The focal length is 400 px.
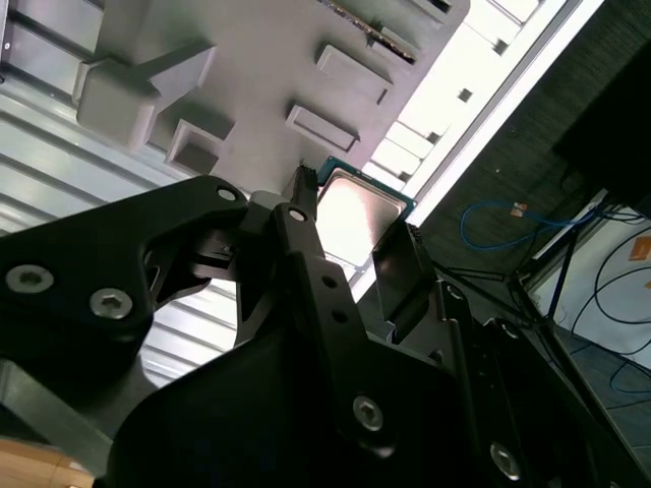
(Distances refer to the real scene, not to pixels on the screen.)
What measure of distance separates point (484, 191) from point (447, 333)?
4.256 ft

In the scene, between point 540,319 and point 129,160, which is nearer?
point 129,160

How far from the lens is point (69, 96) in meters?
0.313

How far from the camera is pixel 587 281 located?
1.290 m

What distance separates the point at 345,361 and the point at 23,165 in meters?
0.390

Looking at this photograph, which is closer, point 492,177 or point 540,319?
point 540,319

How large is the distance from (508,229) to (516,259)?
13.8 centimetres

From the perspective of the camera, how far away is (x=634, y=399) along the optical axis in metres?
1.844

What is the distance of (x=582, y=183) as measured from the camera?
4.132 feet

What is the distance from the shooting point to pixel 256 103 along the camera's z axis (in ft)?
1.009

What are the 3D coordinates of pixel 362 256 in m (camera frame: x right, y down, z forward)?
(0.015, 0.006, 0.158)

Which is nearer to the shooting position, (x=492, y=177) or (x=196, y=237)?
(x=196, y=237)

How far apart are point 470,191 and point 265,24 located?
44.49 inches

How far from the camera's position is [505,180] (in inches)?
49.79

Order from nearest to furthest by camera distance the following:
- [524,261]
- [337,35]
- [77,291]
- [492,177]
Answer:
[77,291], [337,35], [492,177], [524,261]

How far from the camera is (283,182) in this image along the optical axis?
34.5 cm

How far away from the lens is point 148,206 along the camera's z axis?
8.9 cm

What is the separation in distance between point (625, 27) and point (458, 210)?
63.3 cm

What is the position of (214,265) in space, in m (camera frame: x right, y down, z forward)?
(-0.030, 0.006, 0.108)

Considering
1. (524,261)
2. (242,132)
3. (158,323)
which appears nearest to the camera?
(242,132)

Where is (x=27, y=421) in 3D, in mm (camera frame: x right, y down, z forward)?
(-46, 28, 61)

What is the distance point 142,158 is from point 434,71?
9.73 inches

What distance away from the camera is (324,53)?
0.914 feet
